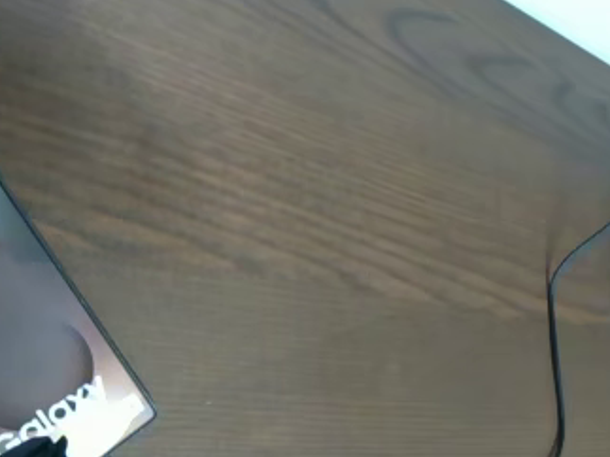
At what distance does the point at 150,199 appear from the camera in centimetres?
38.1

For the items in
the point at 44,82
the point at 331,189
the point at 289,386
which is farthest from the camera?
the point at 331,189

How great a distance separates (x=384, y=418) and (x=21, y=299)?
24.5 centimetres

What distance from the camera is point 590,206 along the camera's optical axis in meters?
0.652

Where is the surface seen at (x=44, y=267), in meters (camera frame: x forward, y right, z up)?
(0.331, -0.133, -0.020)

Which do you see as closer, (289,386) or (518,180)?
(289,386)

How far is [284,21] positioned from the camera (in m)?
0.477

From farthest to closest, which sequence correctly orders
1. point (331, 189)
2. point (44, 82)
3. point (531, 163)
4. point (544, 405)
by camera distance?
point (531, 163) > point (544, 405) > point (331, 189) > point (44, 82)

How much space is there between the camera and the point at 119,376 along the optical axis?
1.097 ft

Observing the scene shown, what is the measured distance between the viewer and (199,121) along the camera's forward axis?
1.357 ft

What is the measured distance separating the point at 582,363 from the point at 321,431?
0.312 meters

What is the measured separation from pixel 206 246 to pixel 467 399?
24.3 cm

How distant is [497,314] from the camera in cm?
52.1

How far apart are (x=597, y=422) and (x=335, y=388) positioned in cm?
31.0

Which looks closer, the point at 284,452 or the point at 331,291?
the point at 284,452

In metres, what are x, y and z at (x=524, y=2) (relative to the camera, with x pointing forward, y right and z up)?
(0.670, 0.244, 0.251)

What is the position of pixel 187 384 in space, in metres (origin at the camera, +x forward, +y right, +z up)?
(0.361, -0.067, -0.091)

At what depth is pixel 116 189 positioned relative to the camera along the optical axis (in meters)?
0.372

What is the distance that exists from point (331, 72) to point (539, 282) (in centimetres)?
27.6

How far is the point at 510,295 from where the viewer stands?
0.537 metres

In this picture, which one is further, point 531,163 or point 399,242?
point 531,163

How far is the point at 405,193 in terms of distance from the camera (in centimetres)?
49.8

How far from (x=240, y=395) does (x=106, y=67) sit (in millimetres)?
215
